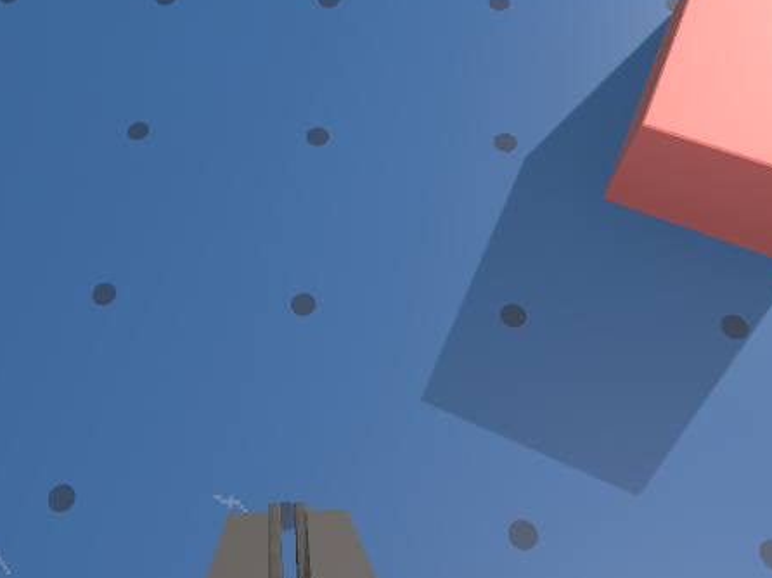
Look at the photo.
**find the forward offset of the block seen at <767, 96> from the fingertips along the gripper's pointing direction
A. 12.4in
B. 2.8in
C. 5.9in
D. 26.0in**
B

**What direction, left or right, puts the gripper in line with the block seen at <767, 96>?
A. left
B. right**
B

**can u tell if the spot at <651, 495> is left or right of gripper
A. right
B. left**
A

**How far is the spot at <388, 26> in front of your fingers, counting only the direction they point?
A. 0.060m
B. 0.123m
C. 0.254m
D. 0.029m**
B

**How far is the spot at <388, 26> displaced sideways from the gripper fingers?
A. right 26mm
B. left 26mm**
A

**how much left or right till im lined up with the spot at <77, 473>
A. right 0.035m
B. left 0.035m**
B

